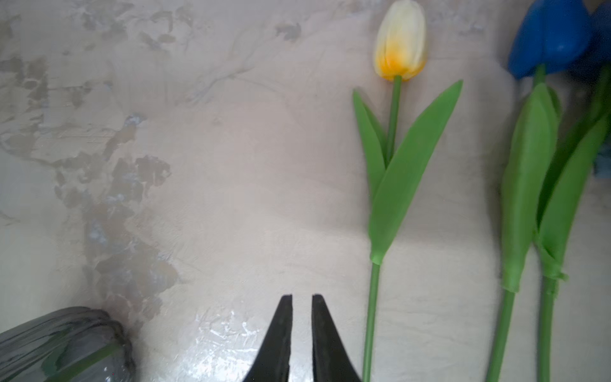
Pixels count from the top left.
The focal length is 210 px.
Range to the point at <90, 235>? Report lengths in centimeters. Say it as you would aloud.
twenty centimetres
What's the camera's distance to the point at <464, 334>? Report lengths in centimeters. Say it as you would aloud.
fourteen centimetres
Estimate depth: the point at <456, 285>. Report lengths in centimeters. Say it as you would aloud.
fourteen centimetres
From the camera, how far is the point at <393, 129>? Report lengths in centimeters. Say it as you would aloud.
sixteen centimetres
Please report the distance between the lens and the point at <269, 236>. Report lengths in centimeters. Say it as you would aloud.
seventeen centimetres
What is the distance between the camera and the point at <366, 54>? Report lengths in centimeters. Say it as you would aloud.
seventeen centimetres
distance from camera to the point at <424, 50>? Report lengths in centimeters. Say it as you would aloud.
fifteen centimetres
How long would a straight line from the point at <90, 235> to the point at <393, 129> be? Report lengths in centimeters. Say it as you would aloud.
twenty-seven centimetres
